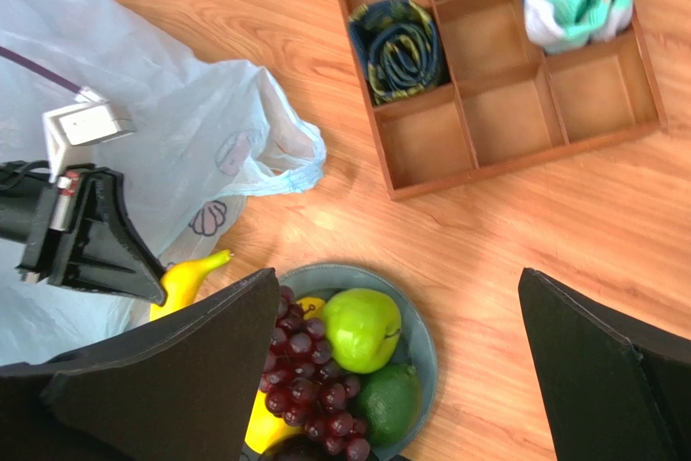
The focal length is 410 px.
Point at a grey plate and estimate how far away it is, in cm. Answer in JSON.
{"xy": [317, 280], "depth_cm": 43.8}
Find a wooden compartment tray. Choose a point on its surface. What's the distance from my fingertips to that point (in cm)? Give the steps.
Where the fingertips would meet: at (397, 276), depth ≈ 14.9 cm
Wooden compartment tray: at (530, 107), depth ≈ 42.5 cm
Forward = object depth - fingertip depth = 42.5 - 14.9 = 27.6 cm
Right of the fingertips ≈ 13.7 cm
Down from the fingertips ≈ -14.2 cm
Straight-line distance = √(forward² + right² + down²) = √(27.6² + 13.7² + (-14.2)²) = 33.9 cm
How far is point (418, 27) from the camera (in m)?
0.392
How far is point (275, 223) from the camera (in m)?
0.465
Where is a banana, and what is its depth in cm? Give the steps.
Position in the image: (183, 279)
Edge pixels: (170, 268), (197, 292)
Apparent size = √((197 - 170)² + (292 - 268)²) = 36 px
Real size ≈ 3.2 cm
Depth = focal length × real size / apparent size = 410 × 3.2 / 36 = 36.4 cm
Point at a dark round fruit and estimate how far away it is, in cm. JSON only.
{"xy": [340, 423], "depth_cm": 34.7}
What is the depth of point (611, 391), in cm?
8.3
